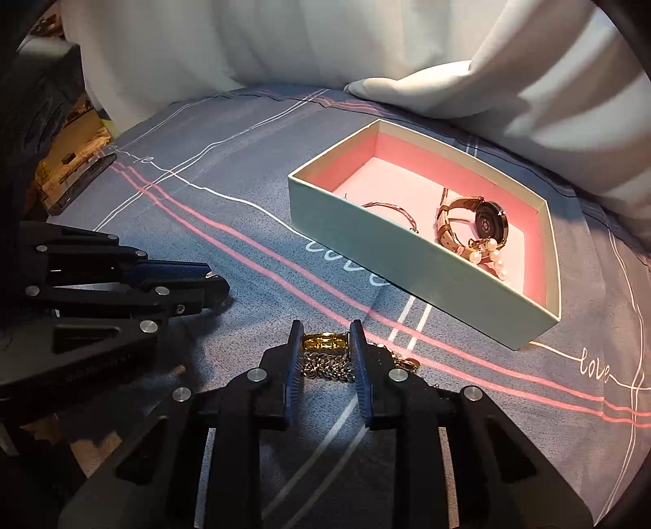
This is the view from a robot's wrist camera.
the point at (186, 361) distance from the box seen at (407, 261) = 14.6 centimetres.
